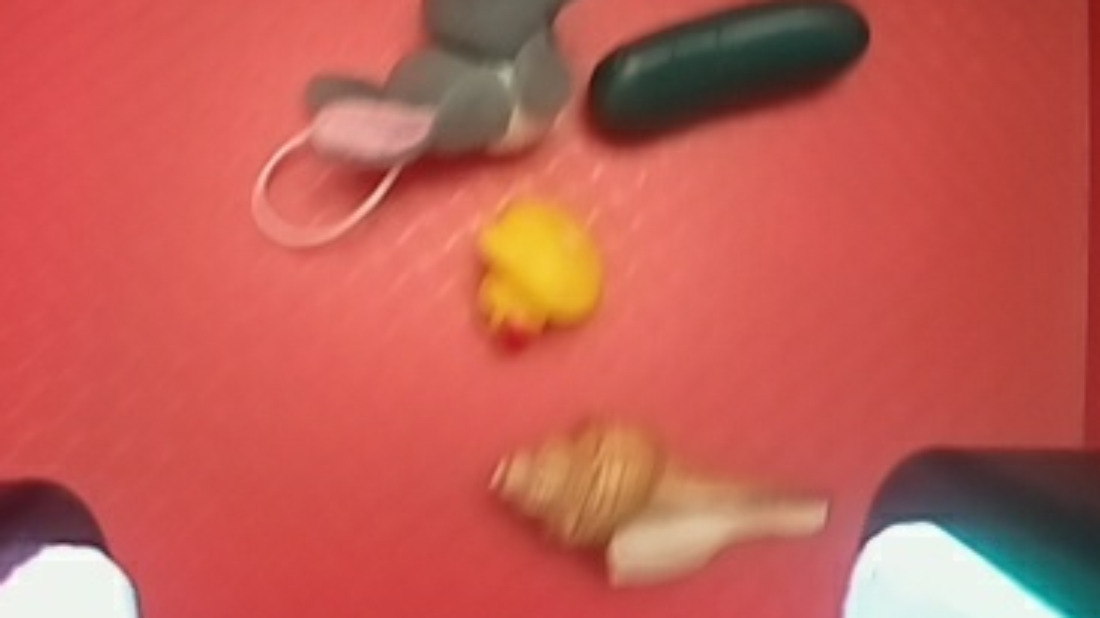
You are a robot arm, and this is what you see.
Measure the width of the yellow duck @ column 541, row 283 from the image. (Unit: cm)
Roughly 3.0 cm.

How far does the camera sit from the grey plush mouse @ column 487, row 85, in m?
About 0.253 m from the camera.

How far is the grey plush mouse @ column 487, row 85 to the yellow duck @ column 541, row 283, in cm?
Around 5.2 cm, point to point.

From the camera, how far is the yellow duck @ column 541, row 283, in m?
That's 0.253 m.

